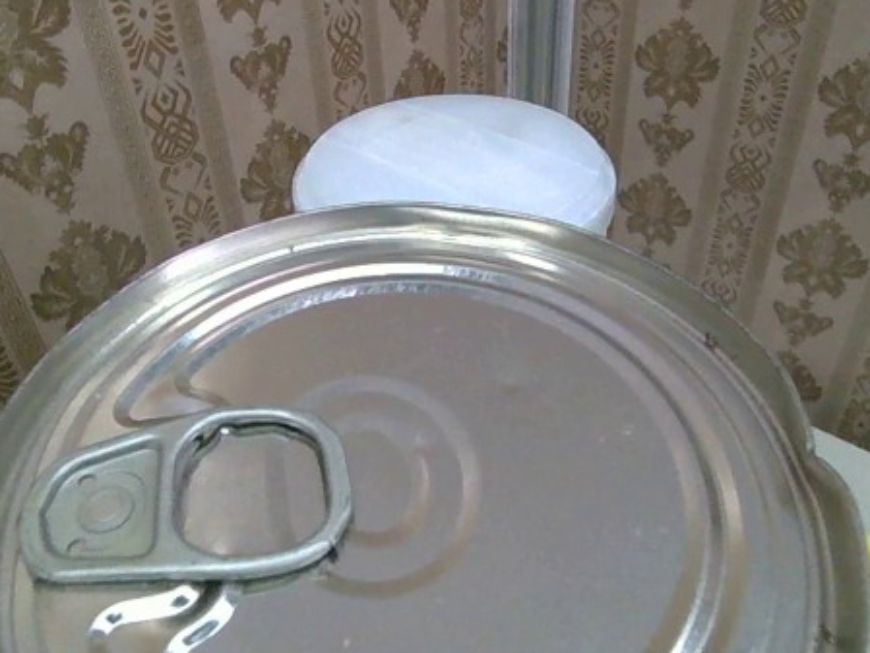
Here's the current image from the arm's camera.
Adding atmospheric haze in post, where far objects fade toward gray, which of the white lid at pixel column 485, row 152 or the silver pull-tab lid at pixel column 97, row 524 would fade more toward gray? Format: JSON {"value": "the white lid"}
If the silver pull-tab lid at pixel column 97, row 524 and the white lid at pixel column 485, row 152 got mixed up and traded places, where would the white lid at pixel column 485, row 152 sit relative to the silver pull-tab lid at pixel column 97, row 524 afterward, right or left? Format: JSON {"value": "left"}
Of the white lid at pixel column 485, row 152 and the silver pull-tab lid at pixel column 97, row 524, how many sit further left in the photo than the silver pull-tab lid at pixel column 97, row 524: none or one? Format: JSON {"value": "none"}
